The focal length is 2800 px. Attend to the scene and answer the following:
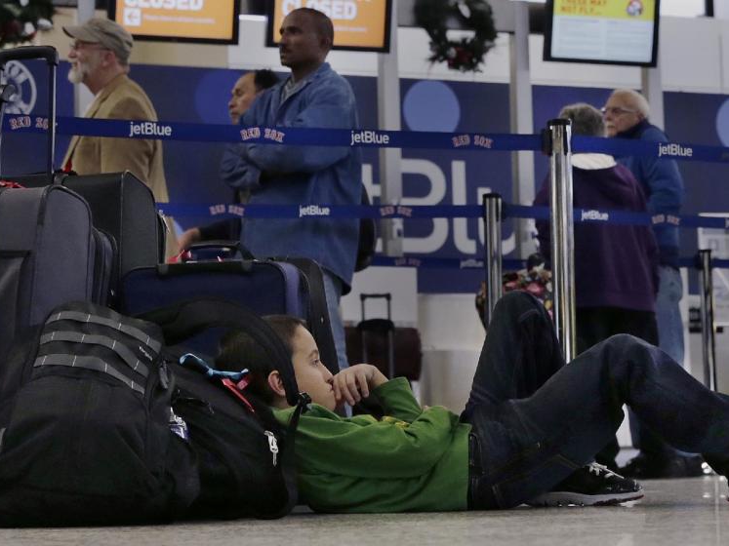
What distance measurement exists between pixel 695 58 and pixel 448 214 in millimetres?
7479

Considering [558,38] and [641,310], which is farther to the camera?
[558,38]

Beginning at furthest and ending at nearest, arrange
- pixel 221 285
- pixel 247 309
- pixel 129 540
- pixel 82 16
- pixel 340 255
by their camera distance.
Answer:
1. pixel 82 16
2. pixel 340 255
3. pixel 221 285
4. pixel 247 309
5. pixel 129 540

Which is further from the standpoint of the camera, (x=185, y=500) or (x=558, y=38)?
(x=558, y=38)

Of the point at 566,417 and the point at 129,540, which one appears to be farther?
the point at 566,417

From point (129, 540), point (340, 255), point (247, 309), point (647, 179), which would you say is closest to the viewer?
point (129, 540)

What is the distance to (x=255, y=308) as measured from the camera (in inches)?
268

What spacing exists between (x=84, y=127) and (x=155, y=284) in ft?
12.2

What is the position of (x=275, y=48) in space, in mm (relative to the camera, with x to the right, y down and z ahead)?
(-556, -1408, 17554)

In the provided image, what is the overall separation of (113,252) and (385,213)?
4465 millimetres

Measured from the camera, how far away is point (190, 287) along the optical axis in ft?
22.5

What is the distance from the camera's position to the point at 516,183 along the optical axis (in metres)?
17.0

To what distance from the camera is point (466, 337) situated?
58.4ft

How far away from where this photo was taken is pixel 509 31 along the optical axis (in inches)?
679

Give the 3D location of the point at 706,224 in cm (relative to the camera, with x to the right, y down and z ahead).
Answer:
(155, -22, 1269)

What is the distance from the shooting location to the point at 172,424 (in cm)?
538

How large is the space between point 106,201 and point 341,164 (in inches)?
154

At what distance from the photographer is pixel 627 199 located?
11613 millimetres

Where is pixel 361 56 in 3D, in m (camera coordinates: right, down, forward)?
(-0.02, -1.39, 17.94)

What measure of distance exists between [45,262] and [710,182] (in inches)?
516

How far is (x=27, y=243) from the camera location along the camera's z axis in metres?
6.17

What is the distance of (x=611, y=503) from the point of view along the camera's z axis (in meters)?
6.54

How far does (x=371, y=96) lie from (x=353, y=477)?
39.8 feet
